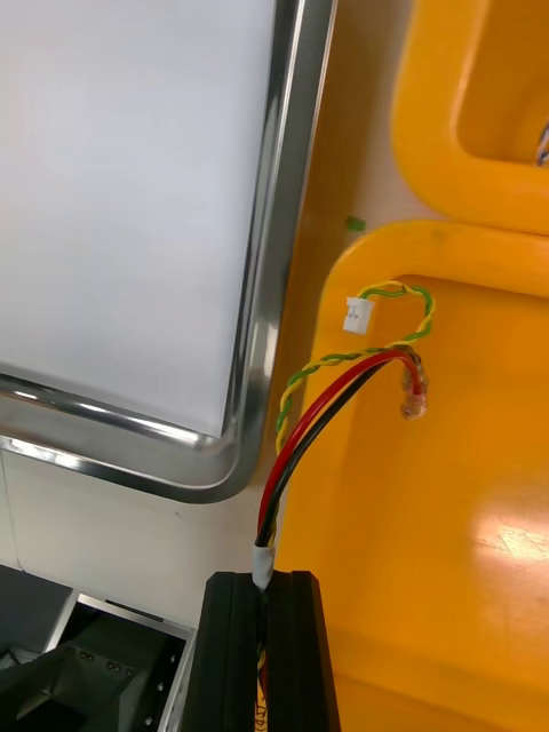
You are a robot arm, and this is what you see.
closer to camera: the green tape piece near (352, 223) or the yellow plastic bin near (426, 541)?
the green tape piece

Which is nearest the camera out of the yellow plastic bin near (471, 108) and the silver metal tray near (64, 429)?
the yellow plastic bin

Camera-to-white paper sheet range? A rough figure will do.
19 centimeters

